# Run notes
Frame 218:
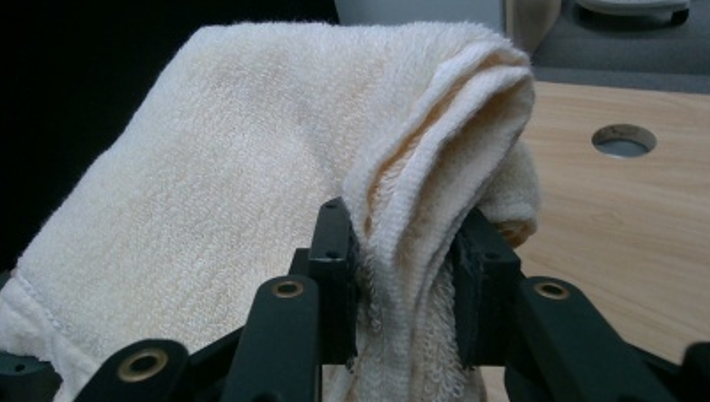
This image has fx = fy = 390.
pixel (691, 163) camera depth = 30.6 cm.
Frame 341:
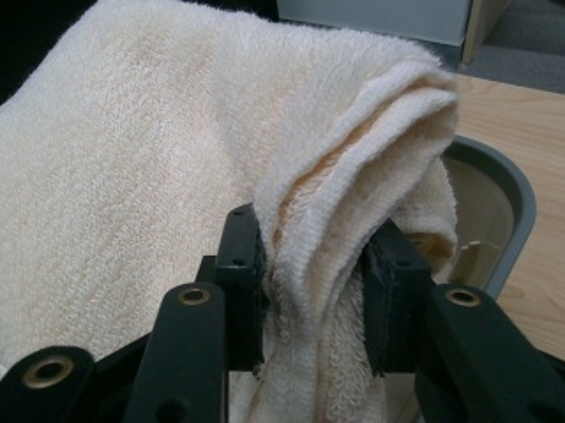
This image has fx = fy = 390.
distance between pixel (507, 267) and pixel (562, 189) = 16.1 cm.
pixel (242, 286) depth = 7.3 cm.
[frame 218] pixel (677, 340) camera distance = 22.3 cm.
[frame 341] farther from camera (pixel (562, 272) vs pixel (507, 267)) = Pixel (562, 272).
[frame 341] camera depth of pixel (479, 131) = 30.0 cm.
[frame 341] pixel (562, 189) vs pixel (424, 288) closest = Pixel (424, 288).
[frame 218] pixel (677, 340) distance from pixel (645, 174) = 14.7 cm.
